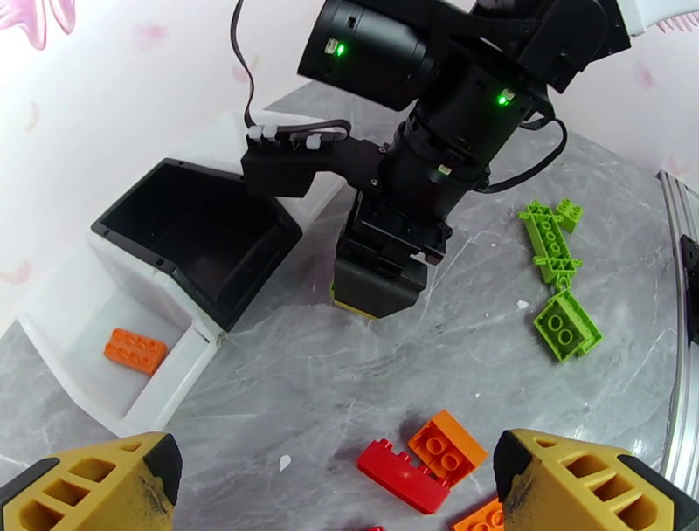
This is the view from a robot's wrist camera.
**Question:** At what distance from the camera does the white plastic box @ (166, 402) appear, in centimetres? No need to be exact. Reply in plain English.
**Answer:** Roughly 24 centimeters.

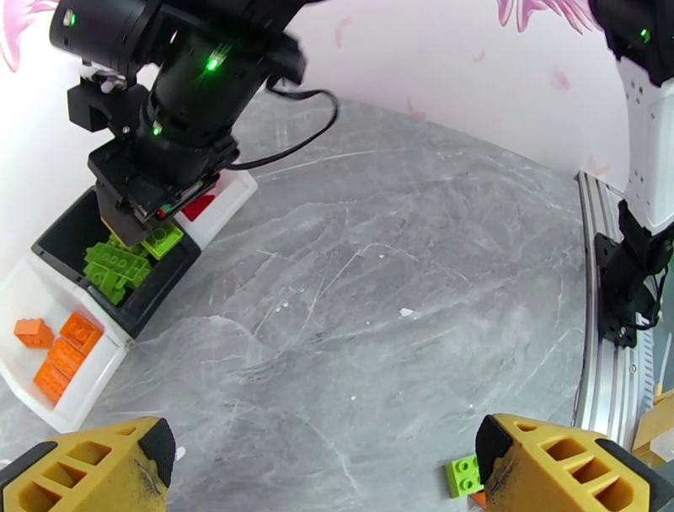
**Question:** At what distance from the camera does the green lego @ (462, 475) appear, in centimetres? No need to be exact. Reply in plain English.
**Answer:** Roughly 22 centimeters.

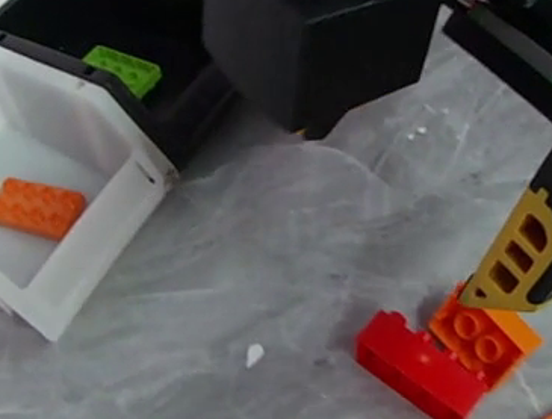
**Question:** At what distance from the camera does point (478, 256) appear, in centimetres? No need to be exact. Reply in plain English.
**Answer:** Roughly 34 centimeters.

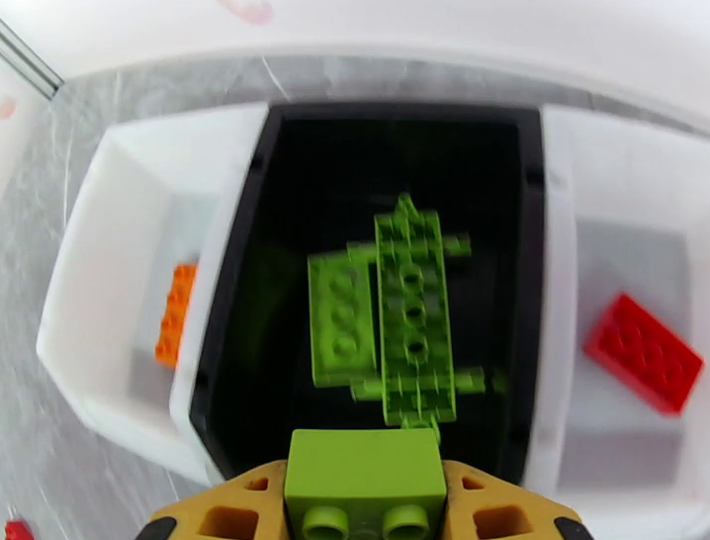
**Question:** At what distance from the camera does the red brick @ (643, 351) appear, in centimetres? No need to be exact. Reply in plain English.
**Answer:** Roughly 15 centimeters.

